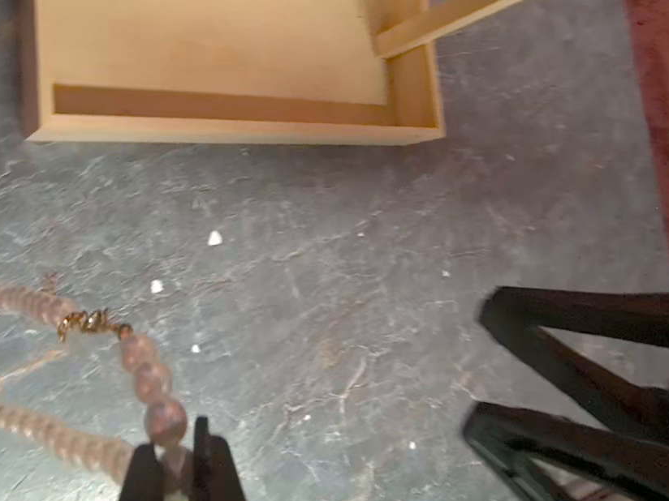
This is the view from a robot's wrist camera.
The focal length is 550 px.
<question>So is pixel (583, 260) further from the camera than 11 in, would you say?</question>
<answer>Yes</answer>
<question>Is it pixel (241, 255) or pixel (444, 284) that's farther from the camera?</question>
<answer>Pixel (444, 284)</answer>
<question>Quick one: depth of pixel (472, 360)? In inches, please. Round it.</question>
<answer>20 in</answer>
<question>Find the distance between pixel (370, 400) and the camera. In inches, please. Round it.</question>
<answer>17 in</answer>
